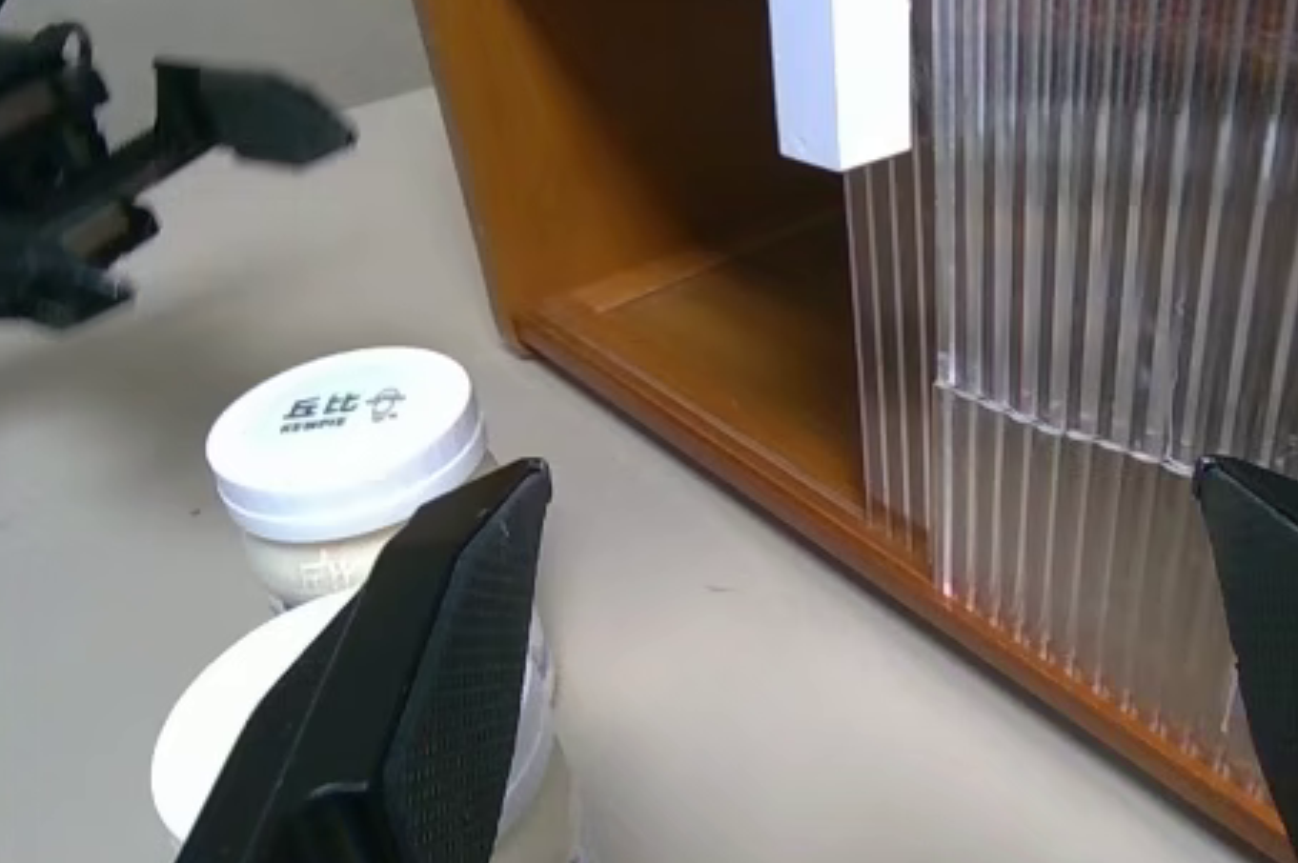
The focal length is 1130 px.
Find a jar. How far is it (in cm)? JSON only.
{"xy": [327, 455], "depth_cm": 21.4}
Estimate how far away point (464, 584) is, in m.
0.085
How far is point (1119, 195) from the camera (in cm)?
18.6
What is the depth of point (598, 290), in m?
0.422
